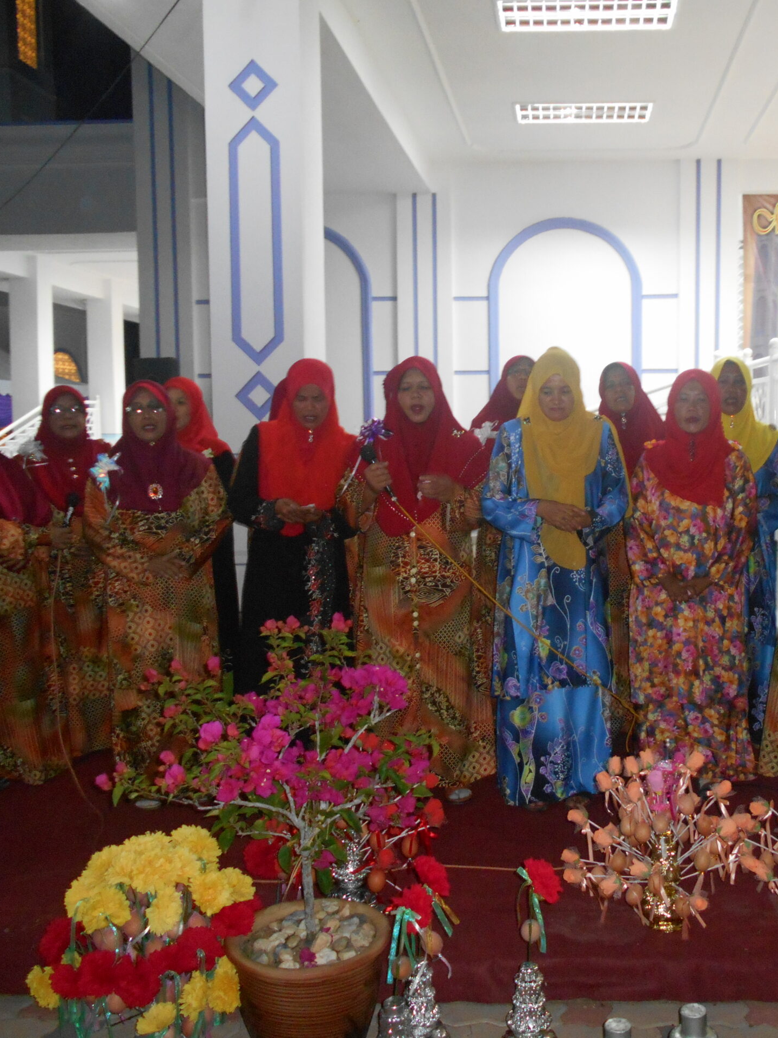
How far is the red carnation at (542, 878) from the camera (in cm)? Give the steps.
Opposite edges: (533, 858), (554, 903)
Actual size across the line of sight ≈ 10.1 cm
Apparent size = √((554 - 533)² + (903 - 858)²) = 50 px
Focal length ≈ 1040 px
Depth = focal length · actual size / apparent size = 1040 · 10.1 / 50 = 210.1 cm
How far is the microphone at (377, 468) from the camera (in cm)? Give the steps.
Opposite edges: (368, 443), (381, 492)
Actual size across the line of sight ≈ 17.3 cm
Apparent size = √((381 - 368)² + (492 - 443)²) = 51 px
Depth = focal length · actual size / apparent size = 1040 · 17.3 / 51 = 352.8 cm
